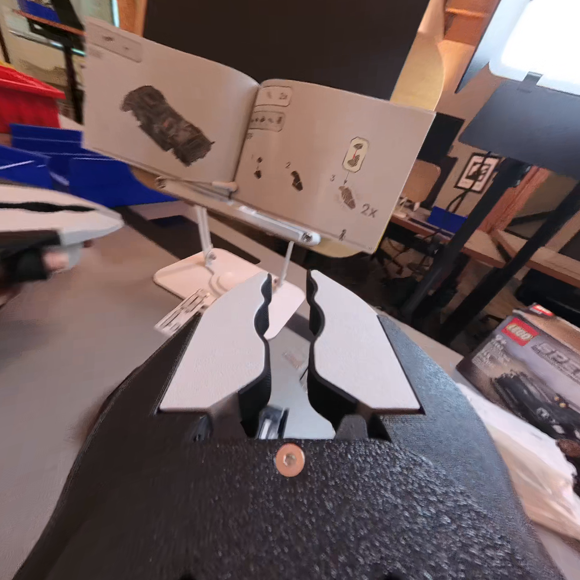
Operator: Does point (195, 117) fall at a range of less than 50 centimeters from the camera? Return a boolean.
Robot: True
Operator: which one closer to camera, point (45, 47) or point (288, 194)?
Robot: Point (288, 194).
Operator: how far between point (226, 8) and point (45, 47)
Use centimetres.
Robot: 611.3 centimeters.
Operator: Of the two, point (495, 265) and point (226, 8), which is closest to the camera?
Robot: Point (226, 8).
